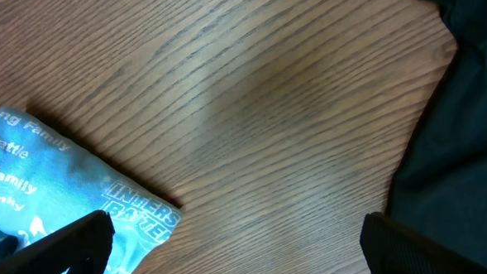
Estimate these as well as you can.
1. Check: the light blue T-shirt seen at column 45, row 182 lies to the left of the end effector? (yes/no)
Yes
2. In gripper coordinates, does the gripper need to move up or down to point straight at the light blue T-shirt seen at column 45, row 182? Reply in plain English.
You'd move down.
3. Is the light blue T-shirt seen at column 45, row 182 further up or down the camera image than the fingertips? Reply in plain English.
In the camera image, the light blue T-shirt seen at column 45, row 182 appears further up.
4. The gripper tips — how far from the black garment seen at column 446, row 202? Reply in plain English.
Looks like 26.2 centimeters.
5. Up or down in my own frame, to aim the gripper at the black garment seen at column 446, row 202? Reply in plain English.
It's down.
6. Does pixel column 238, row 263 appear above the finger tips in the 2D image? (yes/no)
No.
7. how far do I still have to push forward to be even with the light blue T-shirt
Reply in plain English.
11.4 centimeters.
